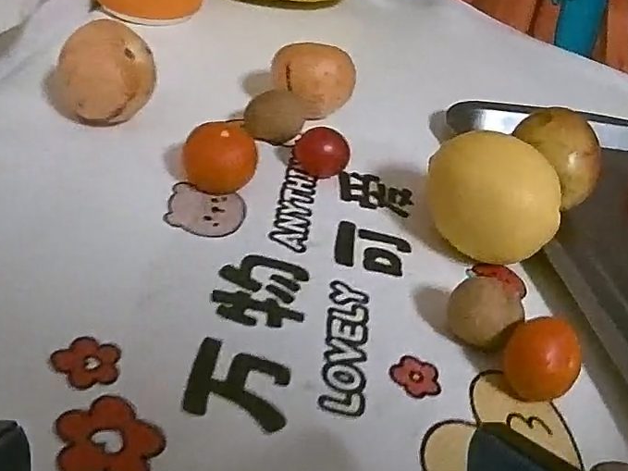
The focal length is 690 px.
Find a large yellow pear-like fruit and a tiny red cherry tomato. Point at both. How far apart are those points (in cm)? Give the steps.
Large yellow pear-like fruit: at (491, 190), depth ≈ 26.5 cm
Tiny red cherry tomato: at (322, 152), depth ≈ 31.1 cm
Offset in the image plane ≈ 6.8 cm
Depth offset = 31.1 - 26.5 = 4.6 cm
Total distance = √(offset in the image plane² + depth offset²) = √(6.8² + 4.6²) = 8.2 cm
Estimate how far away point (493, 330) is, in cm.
23.4
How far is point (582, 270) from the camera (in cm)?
29.9
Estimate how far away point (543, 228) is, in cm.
26.7
